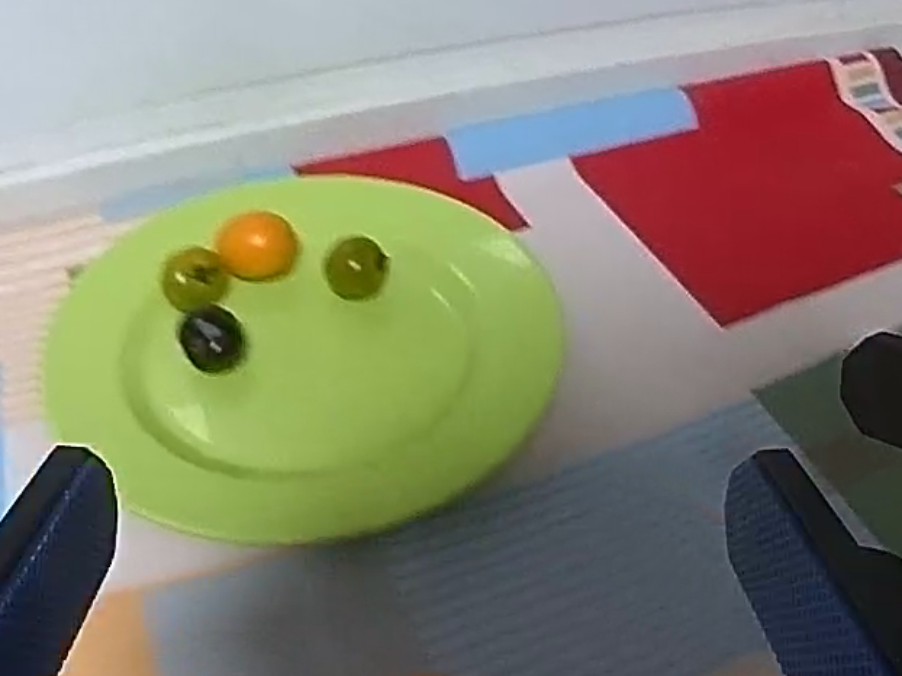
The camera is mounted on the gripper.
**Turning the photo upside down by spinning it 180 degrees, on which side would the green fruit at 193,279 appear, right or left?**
right

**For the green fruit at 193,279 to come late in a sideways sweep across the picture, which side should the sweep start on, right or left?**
right

